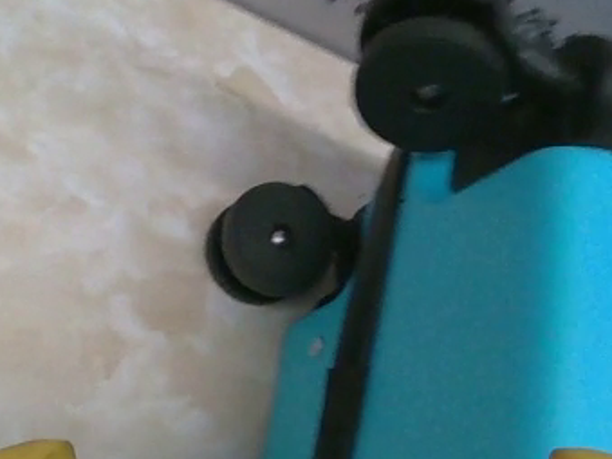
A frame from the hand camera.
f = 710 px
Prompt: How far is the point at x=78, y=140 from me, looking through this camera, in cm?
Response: around 36.6 centimeters

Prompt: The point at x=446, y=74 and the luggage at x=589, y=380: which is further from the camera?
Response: the point at x=446, y=74

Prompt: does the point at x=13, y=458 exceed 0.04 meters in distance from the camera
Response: yes

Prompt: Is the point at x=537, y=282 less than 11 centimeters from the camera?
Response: no

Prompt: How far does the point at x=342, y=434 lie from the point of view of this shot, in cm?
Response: around 26.1 centimeters

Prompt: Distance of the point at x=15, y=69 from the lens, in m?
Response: around 0.361 meters

